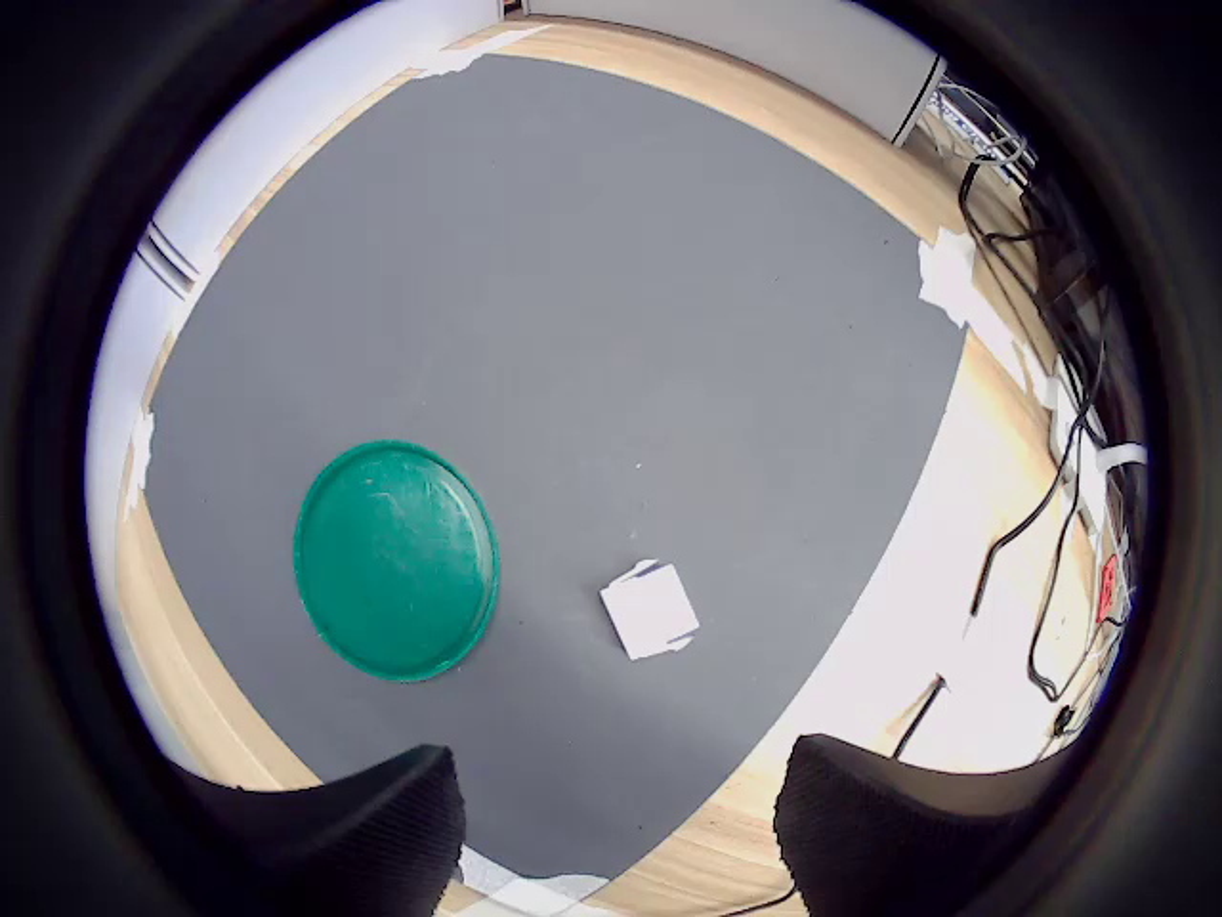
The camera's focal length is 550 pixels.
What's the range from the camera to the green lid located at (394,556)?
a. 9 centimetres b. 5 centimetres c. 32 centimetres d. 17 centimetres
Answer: d
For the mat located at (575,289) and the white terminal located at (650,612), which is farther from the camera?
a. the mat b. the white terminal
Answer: a
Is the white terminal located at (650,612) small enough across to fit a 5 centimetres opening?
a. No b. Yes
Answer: b
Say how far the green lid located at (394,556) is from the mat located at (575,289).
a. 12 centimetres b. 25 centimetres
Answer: a
